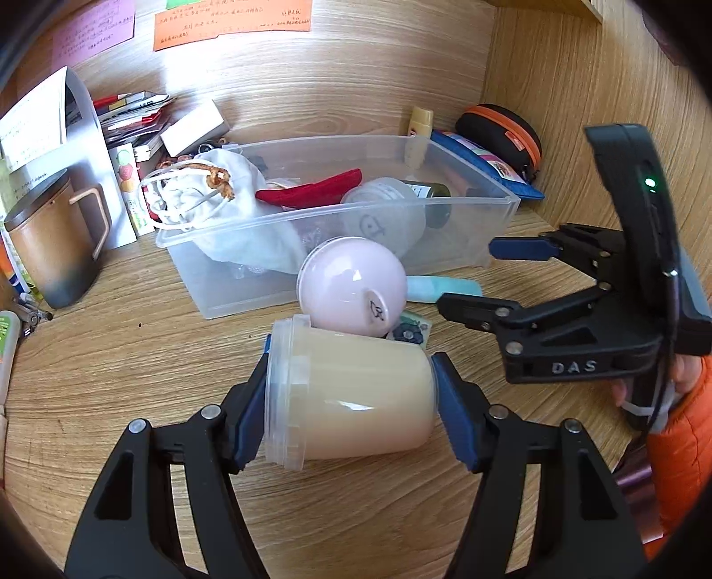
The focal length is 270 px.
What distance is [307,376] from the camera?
8.5cm

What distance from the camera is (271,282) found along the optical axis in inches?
6.72

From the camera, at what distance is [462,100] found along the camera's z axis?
0.376 metres

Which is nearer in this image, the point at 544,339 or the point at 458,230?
the point at 544,339

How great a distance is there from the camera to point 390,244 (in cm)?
18.3

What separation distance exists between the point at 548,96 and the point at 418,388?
1.460 ft

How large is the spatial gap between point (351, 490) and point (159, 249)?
0.874 feet

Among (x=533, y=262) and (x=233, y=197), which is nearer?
(x=233, y=197)

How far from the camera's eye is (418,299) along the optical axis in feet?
0.643

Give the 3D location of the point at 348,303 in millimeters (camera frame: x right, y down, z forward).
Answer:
(-4, 8, 134)

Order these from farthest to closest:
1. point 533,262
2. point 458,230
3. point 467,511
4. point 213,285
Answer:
point 533,262, point 458,230, point 213,285, point 467,511

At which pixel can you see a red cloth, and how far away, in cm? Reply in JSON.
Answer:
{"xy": [311, 191], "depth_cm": 17.5}

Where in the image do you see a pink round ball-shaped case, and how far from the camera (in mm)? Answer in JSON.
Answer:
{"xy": [351, 285], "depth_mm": 135}

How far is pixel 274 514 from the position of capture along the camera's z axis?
9.4 centimetres

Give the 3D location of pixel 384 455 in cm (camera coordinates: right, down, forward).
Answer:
(1.5, 8.8, 12.3)

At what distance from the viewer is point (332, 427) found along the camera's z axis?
8.2 centimetres

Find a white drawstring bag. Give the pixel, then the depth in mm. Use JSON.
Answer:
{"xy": [213, 196], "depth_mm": 121}

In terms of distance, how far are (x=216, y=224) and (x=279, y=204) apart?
0.058 m

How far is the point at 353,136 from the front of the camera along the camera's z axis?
0.262m

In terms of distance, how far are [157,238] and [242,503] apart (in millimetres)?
145

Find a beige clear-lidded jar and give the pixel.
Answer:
(351, 392)

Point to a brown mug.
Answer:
[48,249]
